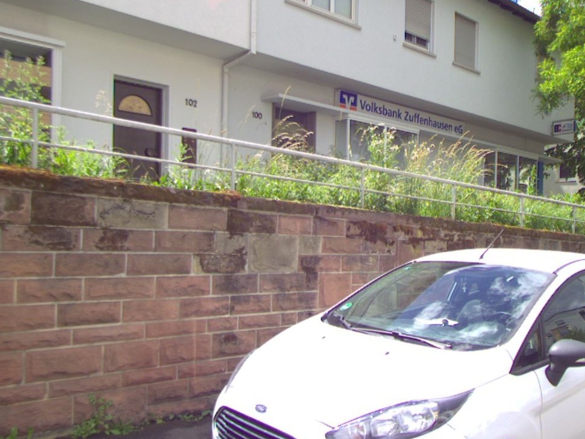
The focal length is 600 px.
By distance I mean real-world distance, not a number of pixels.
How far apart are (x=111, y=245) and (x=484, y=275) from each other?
2.82 meters

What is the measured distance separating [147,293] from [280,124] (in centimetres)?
910

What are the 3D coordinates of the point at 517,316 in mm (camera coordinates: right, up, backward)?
(1992, -823, -5164)

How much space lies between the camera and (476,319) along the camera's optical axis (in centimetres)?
466

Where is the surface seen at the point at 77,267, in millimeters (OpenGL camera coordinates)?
(-1409, -304, -3993)

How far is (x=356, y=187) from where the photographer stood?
6.05 m

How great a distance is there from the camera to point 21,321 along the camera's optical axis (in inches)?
149

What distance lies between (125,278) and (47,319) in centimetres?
57

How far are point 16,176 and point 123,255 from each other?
0.83m

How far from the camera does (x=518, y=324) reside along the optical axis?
514 cm

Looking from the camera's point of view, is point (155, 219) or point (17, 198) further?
point (155, 219)

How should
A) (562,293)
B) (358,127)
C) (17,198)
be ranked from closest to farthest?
(17,198) < (562,293) < (358,127)

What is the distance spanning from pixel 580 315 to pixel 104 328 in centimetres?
322

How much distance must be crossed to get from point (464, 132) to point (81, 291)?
47.5ft

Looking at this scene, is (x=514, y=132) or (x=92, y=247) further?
(x=514, y=132)

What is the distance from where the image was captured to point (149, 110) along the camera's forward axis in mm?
11073

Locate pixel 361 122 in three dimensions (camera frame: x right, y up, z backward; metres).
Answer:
(1.63, 2.19, -14.13)

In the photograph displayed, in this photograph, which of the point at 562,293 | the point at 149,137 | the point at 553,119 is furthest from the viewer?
the point at 553,119

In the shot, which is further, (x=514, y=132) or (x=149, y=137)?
(x=514, y=132)

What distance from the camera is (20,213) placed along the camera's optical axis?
12.4ft

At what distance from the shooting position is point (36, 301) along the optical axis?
12.5 ft

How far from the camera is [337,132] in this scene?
13847 millimetres

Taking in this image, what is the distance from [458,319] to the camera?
15.6 ft
